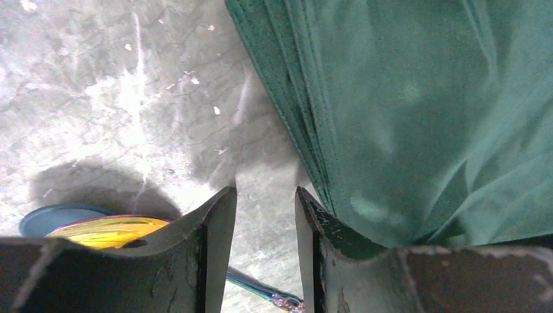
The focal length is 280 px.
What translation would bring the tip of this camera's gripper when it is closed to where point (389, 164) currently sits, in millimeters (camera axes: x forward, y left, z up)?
(8, -70, 14)

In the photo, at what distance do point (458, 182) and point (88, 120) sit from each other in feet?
0.649

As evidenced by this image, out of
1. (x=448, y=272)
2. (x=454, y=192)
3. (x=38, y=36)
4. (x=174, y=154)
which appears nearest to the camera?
(x=448, y=272)

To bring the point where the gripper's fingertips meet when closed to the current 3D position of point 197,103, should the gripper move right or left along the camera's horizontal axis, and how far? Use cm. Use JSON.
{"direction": "left", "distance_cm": 2.9}

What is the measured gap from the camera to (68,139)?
125mm

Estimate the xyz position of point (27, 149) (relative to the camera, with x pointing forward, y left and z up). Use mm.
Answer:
(125, 112, 4)

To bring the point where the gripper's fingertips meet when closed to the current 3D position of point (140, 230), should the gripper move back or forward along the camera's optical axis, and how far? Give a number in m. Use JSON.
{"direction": "back", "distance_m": 0.019}

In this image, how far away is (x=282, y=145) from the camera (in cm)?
14.2

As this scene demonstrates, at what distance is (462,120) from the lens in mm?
146

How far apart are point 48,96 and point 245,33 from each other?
0.280 ft

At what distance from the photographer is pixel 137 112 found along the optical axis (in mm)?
123

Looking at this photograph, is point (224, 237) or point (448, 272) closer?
point (448, 272)

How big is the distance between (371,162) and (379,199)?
0.029 metres

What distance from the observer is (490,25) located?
0.124m

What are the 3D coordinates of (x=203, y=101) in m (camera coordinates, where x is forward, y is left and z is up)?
(0.125, 0.032, 0.025)

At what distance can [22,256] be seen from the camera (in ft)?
0.108

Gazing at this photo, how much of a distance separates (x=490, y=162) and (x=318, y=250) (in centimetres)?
14.7

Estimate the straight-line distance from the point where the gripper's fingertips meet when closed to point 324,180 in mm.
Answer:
33

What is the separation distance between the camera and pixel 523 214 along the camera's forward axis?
19.2 centimetres

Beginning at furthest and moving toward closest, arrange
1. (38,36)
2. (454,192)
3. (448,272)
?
(454,192)
(38,36)
(448,272)

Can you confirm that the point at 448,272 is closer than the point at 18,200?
Yes

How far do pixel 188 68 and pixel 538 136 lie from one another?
19.2 cm

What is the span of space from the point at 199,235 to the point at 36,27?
3.86 inches

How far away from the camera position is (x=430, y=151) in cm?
15.5

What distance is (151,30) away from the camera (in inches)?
4.24

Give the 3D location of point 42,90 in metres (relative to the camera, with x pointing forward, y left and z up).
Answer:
(0.113, 0.095, 0.027)

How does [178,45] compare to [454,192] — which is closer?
[178,45]
